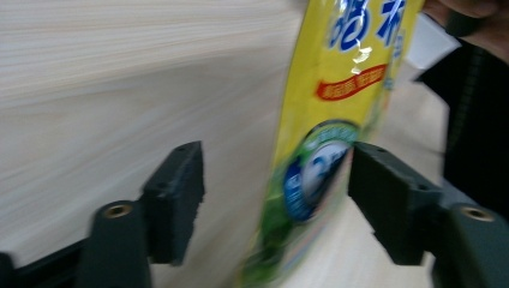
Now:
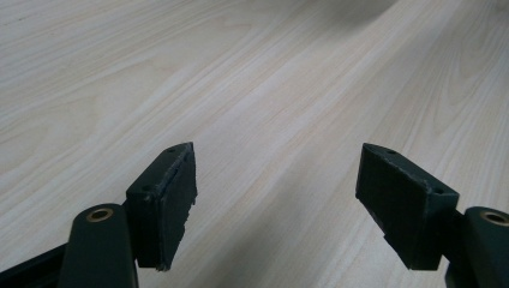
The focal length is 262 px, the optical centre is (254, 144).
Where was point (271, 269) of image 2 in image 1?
out of view
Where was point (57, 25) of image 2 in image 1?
[17, 30]
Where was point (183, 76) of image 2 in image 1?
[153, 113]
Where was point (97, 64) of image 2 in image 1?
[61, 82]
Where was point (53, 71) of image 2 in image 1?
[2, 78]
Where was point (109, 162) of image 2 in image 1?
[57, 193]
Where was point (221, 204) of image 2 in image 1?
hidden
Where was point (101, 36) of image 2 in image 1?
[70, 54]
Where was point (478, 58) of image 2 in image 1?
[392, 146]
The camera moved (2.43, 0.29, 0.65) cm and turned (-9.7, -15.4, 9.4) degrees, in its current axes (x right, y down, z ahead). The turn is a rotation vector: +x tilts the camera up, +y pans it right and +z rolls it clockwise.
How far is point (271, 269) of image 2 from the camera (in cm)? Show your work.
Same point in image 1: out of view, so can't triangulate
Estimated depth ≈ 12.8 cm
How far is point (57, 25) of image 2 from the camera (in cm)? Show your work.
Same point in image 1: (17, 30)
Lens distortion: small
Corrected for the turn = (17, 30) rotated by (9.7, 15.4, -9.4) degrees = (95, 32)
Shift in x = 95 − 57 = 38 px
Pixels from centre = 95 − 254 = -159 px
Depth = (focal length × move right − pixels from centre × move ahead) / shift = (262 × 2.43 − (-159) × 0.65) / 38 = (636.66 − (-103.35)) / 38 = 740.01 / 38 = 19.5 cm
